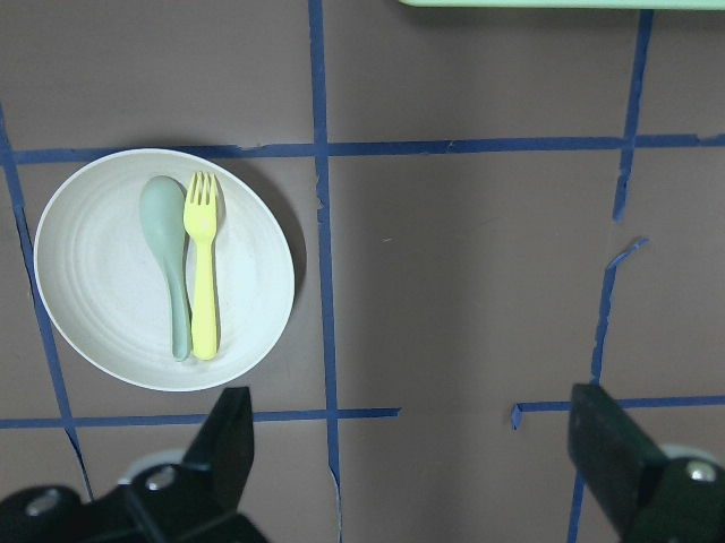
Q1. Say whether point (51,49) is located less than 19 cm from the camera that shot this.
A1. no

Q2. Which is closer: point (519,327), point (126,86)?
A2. It's point (126,86).

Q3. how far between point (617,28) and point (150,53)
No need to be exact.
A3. Looks like 33 cm.

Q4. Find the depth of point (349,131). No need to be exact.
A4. 39 cm from the camera.

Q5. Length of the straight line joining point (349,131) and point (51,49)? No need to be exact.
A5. My estimate is 22 cm.

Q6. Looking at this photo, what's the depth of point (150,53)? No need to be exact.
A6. Maybe 37 cm.

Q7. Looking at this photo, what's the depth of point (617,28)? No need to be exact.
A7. That's 38 cm.

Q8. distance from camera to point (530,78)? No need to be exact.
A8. Roughly 39 cm.

